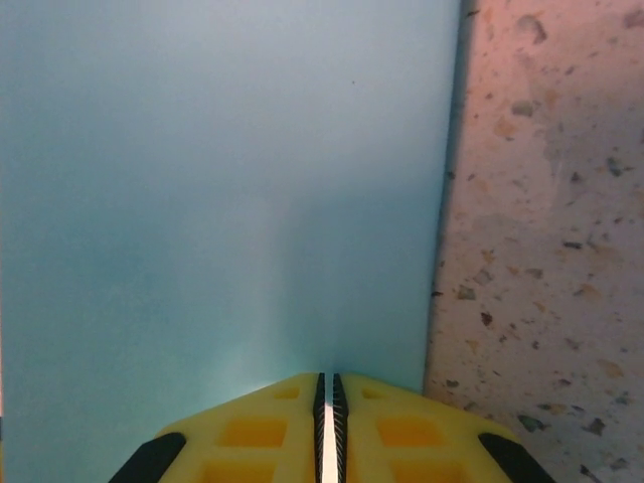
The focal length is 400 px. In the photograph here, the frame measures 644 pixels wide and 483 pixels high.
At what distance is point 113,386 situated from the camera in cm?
12.7

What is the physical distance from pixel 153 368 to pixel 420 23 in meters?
0.117

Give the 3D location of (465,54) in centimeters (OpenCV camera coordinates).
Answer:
(2.2, -2.9, 6.0)

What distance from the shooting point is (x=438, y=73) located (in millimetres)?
63

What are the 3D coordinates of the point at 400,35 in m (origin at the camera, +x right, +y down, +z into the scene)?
(0.013, -0.034, 0.064)

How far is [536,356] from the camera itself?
6.7cm

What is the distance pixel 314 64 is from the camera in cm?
7.4

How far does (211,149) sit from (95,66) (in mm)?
38

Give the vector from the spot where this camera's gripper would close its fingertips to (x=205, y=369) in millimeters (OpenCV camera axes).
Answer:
(-36, 2, 24)

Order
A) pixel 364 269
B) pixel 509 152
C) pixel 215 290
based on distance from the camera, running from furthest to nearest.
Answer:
pixel 215 290 > pixel 364 269 > pixel 509 152

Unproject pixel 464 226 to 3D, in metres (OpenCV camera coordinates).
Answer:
(0.024, -0.003, 0.068)

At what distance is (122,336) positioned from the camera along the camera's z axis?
12.2 cm

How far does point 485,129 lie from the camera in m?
0.062

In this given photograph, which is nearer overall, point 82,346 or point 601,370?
point 601,370

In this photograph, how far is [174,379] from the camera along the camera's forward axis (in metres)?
0.121

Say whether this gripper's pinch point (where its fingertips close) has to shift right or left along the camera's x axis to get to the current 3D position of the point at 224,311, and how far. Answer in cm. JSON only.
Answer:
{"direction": "left", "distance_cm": 2.8}

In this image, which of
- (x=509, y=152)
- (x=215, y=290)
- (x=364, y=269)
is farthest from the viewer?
(x=215, y=290)

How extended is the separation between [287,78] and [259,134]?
0.014m

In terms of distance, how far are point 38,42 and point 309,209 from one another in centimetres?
8.3

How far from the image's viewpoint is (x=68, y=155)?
107 millimetres

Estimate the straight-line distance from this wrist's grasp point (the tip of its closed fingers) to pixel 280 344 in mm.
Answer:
17

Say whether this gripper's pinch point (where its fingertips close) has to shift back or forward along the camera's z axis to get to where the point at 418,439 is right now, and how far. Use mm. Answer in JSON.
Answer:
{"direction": "back", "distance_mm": 23}

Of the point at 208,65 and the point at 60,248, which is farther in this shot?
the point at 60,248

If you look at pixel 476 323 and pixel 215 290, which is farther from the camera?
pixel 215 290

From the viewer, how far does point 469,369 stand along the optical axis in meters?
0.075
